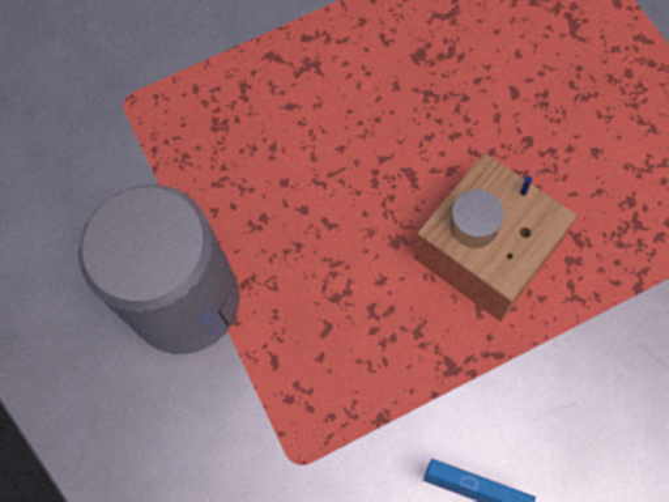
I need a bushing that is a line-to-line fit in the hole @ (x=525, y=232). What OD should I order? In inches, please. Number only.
0.3
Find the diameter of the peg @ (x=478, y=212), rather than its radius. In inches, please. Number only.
1.2
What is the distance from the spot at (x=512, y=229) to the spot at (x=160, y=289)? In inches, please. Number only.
8.5
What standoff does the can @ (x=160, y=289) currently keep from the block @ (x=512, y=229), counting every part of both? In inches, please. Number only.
4.7
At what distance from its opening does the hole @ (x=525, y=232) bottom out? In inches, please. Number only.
0.5
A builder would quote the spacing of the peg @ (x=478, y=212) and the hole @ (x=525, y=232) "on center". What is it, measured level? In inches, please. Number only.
1.2
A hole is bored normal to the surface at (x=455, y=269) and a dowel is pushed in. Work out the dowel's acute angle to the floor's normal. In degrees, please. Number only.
90
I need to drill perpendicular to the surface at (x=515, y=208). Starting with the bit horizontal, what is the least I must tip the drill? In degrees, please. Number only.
90
